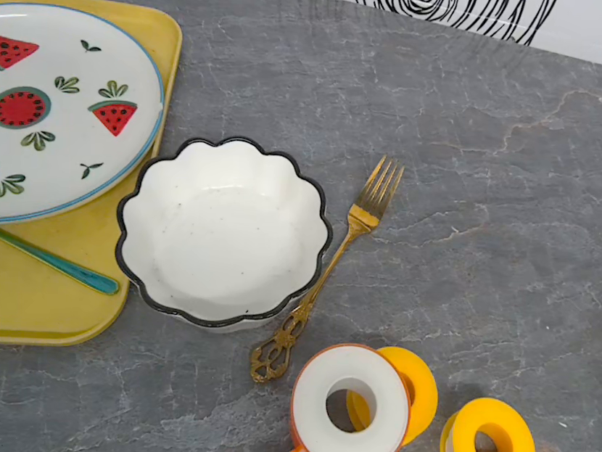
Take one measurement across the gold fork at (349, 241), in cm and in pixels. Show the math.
Physical span ~ 21.8 cm
Edges: (255, 381), (401, 165)
Span in pixels = sqrt((401 - 255)**2 + (381 - 165)**2) = 261 px
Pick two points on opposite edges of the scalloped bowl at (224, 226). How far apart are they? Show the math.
Physical span ~ 13.1 cm
Edges: (187, 320), (256, 144)
Span in pixels = sqrt((256 - 187)**2 + (320 - 144)**2) = 189 px
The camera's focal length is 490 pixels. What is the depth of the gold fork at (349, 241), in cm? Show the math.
Distance from the camera = focal length * physical span / span in pixels = 490 * 21.8 / 261 = 40.9 cm
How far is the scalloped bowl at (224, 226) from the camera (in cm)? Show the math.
Distance from the camera = focal length * physical span / span in pixels = 490 * 13.1 / 189 = 34.0 cm
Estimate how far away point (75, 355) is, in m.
0.315
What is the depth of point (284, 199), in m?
0.380
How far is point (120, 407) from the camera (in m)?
0.306
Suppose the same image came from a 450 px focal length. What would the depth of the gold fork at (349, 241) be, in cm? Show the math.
Distance from the camera = focal length * physical span / span in pixels = 450 * 21.8 / 261 = 37.6 cm
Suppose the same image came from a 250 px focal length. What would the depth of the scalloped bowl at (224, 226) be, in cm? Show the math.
Distance from the camera = focal length * physical span / span in pixels = 250 * 13.1 / 189 = 17.3 cm
